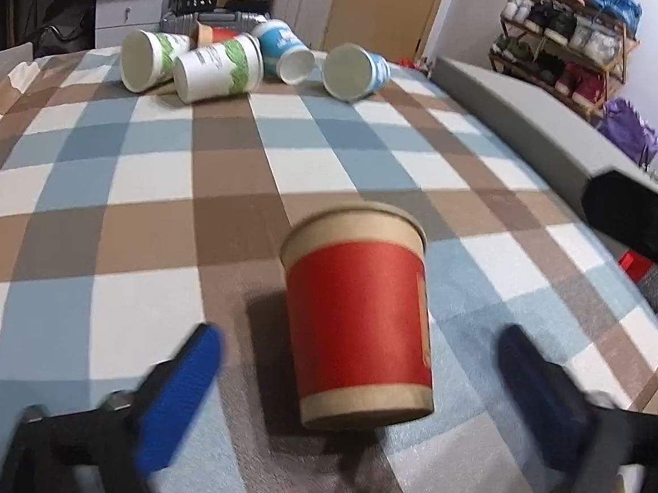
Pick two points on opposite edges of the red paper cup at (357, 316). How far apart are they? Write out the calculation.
Actual size ≈ 5.5 cm
Opposite edges: (289, 320), (427, 313)
Size in the image = √((427 − 289)² + (320 − 313)²) = 138 px
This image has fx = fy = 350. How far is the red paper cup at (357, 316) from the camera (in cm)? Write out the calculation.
Distance = focal length × actual size ÷ size in the image = 350 × 5.5 ÷ 138 = 13.9 cm
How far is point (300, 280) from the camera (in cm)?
13.9
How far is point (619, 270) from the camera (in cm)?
31.9
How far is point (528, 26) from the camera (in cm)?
123.2
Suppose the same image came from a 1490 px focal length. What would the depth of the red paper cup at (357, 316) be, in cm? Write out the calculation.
Distance = focal length × actual size ÷ size in the image = 1490 × 5.5 ÷ 138 = 59.4 cm
